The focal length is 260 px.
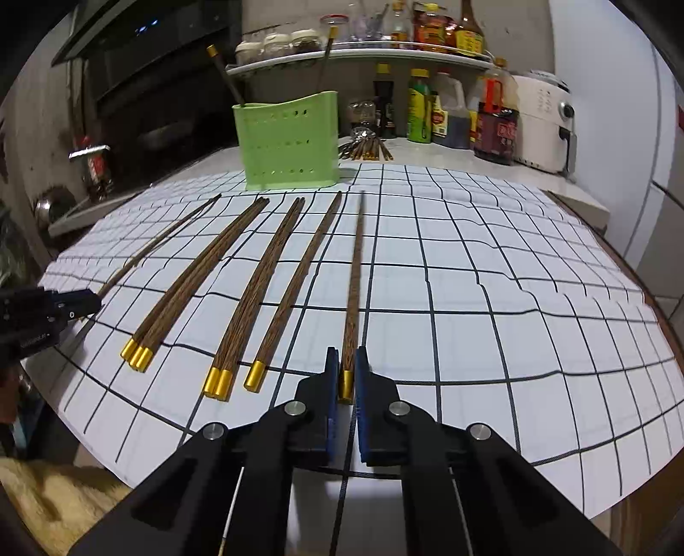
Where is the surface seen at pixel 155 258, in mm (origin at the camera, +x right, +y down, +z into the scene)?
(-201, -36, 224)

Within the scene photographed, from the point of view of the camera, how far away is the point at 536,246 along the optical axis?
218mm

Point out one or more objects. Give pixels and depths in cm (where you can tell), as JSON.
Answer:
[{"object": "yellow cloth", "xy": [51, 504]}, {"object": "mat", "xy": [512, 308], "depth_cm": 15.2}, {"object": "white appliance", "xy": [543, 121]}]

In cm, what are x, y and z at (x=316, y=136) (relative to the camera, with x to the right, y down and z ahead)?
(-3.9, -20.2, 29.8)

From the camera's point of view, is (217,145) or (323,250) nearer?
(323,250)

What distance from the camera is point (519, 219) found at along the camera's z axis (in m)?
0.27

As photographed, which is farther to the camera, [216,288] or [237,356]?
[216,288]

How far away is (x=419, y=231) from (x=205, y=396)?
216 mm

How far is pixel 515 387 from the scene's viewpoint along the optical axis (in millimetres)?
111

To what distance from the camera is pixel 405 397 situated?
0.382ft

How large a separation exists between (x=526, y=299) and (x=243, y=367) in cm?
19.0

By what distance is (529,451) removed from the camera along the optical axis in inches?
3.32

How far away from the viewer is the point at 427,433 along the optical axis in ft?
0.20

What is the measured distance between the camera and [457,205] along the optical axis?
28.6 centimetres

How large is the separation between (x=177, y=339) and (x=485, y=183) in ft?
1.55

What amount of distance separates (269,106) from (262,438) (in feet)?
1.17

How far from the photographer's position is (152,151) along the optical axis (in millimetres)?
579

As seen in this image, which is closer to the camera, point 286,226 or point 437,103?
point 286,226
